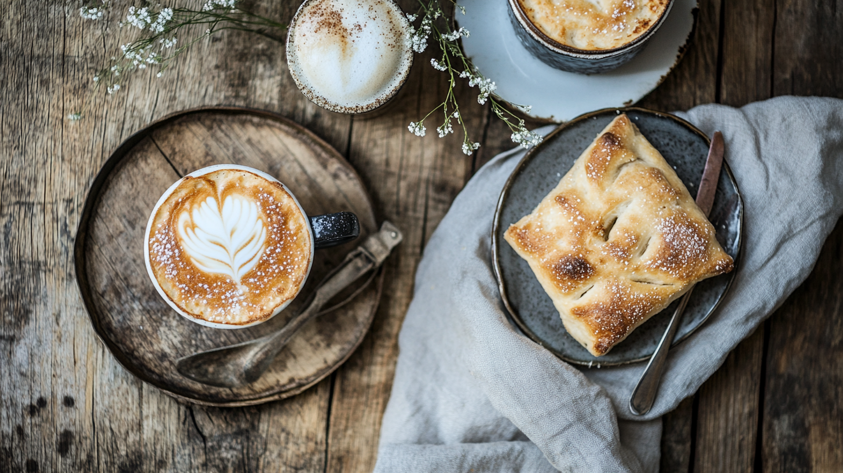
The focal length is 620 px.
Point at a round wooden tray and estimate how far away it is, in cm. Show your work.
Location: (138, 295)
Edges: (208, 110), (218, 404)
Apparent size = √((218 - 208)² + (404 - 110)²) = 294 px
Physical size ≈ 19.9 cm
Depth = focal length · physical size / apparent size = 620 · 19.9 / 294 = 42.0 cm
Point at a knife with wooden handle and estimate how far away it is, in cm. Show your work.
Location: (663, 347)
Edges: (642, 413), (721, 134)
Apparent size = √((721 - 642)² + (413 - 134)²) = 290 px
Physical size ≈ 18.3 cm
Depth = focal length · physical size / apparent size = 620 · 18.3 / 290 = 39.1 cm
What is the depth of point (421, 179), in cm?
44.0
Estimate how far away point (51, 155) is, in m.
0.436
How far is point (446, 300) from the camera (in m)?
0.418
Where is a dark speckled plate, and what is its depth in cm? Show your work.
Location: (550, 173)
Edges: (520, 328), (697, 130)
Apparent size = √((697 - 520)² + (328 - 130)²) = 266 px
Physical size ≈ 17.2 cm
Depth = focal length · physical size / apparent size = 620 · 17.2 / 266 = 40.1 cm
